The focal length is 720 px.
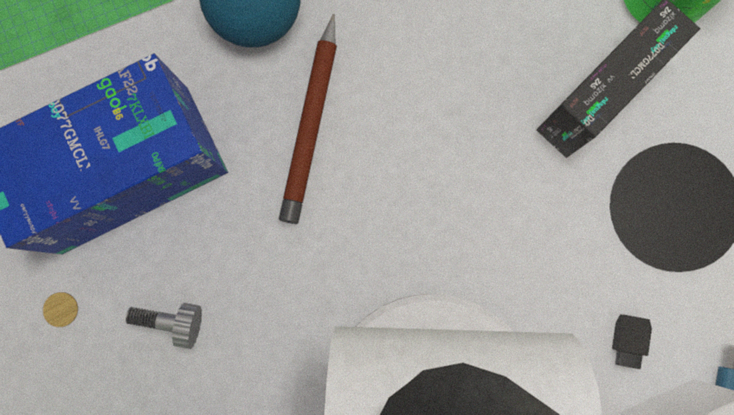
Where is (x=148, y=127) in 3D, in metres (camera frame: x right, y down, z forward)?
(-0.128, -0.047, 0.423)

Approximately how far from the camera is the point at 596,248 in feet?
1.592

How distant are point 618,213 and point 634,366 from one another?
101 mm

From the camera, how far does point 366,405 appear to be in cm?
28.9

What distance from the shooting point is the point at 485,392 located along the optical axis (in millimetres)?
218

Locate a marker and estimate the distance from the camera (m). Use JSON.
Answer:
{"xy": [309, 125], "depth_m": 0.484}

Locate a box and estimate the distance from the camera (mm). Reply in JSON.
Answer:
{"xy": [102, 158], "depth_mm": 421}

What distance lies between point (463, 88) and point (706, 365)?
0.246 m

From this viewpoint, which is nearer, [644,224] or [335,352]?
[335,352]

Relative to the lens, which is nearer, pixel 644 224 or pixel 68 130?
pixel 68 130

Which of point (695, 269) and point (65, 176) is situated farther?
point (695, 269)

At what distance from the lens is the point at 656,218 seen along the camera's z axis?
48.3 cm

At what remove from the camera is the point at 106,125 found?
1.388ft

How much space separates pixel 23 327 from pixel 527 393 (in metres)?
0.377

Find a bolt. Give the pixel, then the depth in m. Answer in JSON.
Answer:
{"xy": [170, 322], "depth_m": 0.465}

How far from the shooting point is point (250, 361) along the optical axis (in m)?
0.481

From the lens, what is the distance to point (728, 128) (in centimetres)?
49.3

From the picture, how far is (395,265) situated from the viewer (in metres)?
0.486

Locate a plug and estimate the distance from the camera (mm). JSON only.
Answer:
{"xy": [631, 340], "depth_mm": 466}

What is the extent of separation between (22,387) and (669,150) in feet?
1.524

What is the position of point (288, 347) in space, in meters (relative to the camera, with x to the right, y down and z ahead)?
(-0.052, 0.094, 0.482)
